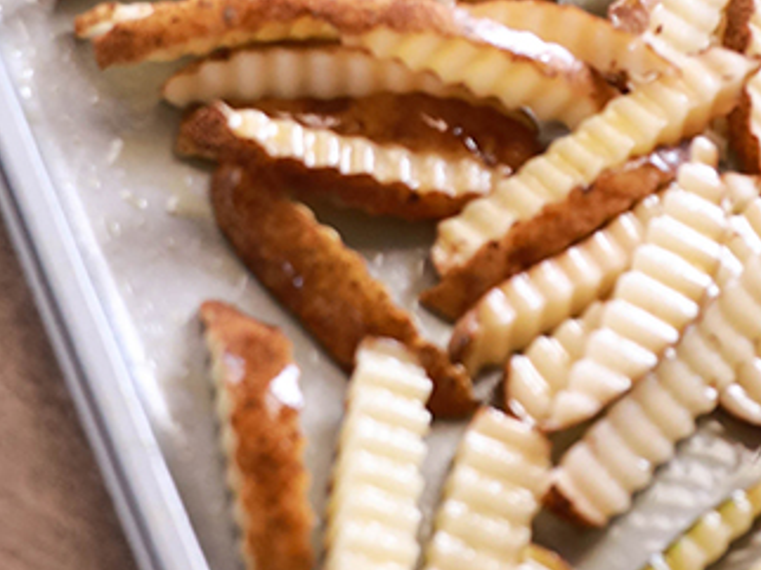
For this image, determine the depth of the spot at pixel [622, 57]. about 70.0 cm
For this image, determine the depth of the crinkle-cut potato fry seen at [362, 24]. about 67.1 cm
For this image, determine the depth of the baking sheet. about 60.2 cm
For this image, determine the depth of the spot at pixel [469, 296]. about 66.0 cm
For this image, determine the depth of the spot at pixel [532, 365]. about 64.5 cm
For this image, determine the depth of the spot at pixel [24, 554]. about 60.3 cm
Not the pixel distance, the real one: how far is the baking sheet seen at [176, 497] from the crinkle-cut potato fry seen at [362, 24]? about 11.8 cm
